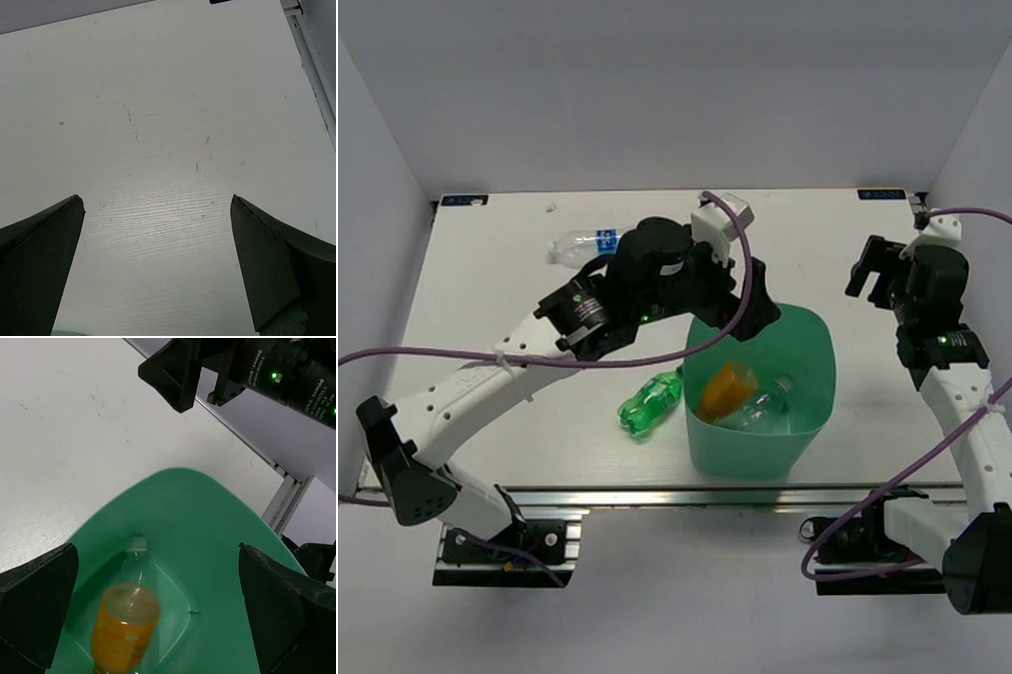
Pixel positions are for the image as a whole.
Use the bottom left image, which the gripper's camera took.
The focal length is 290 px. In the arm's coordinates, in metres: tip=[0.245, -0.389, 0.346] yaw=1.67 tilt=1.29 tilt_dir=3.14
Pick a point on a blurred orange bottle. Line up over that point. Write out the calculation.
Blurred orange bottle: at (125, 633)
Where the gripper would land: (93, 604)
Gap right in the picture ≈ 0.028 m
Gap up in the picture ≈ -0.040 m
Picture right, in the arm's axes = (cos(yaw), sin(yaw)) = (cos(1.67), sin(1.67)) = (-0.099, 0.995)
Picture up, in the arm's axes = (-sin(yaw), cos(yaw)) = (-0.995, -0.099)
Move = gap right * picture right + gap up * picture up = 0.028 * (-0.099, 0.995) + (-0.040) * (-0.995, -0.099) = (0.037, 0.032) m
Goal = tip + move = (0.245, -0.389) + (0.037, 0.032) = (0.282, -0.357) m
Length of the move = sqrt(0.037^2 + 0.032^2) = 0.049 m
Lined up before the move (within 0.02 m)? 0.049 >= 0.02, so no
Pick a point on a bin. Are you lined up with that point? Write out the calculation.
Bin: at (232, 589)
Where the gripper would land: (93, 604)
Gap right in the picture ≈ 0.152 m
Gap up in the picture ≈ 0.012 m
Picture right, in the arm's axes = (cos(yaw), sin(yaw)) = (cos(1.67), sin(1.67)) = (-0.099, 0.995)
Picture up, in the arm's axes = (-sin(yaw), cos(yaw)) = (-0.995, -0.099)
Move = gap right * picture right + gap up * picture up = 0.152 * (-0.099, 0.995) + 0.012 * (-0.995, -0.099) = (-0.027, 0.150) m
Goal = tip + move = (0.245, -0.389) + (-0.027, 0.150) = (0.218, -0.239) m
Length of the move = sqrt((-0.027)^2 + 0.150^2) = 0.152 m
Lined up (within 0.02 m)? 0.152 >= 0.02, so no
